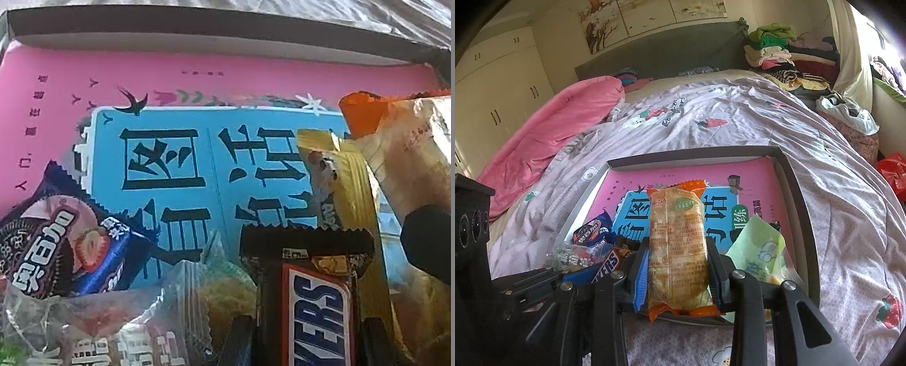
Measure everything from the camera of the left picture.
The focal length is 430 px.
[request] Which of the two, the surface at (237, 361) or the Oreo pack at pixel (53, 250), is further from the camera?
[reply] The Oreo pack at pixel (53, 250).
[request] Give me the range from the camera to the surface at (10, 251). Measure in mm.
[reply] 133 mm.
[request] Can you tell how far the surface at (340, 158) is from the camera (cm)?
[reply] 17.2 cm.
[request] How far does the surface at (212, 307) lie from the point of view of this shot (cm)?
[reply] 12.9 cm.
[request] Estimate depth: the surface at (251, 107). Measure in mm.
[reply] 234 mm.
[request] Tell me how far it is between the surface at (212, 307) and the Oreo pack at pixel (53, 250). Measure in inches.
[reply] 2.2 in.
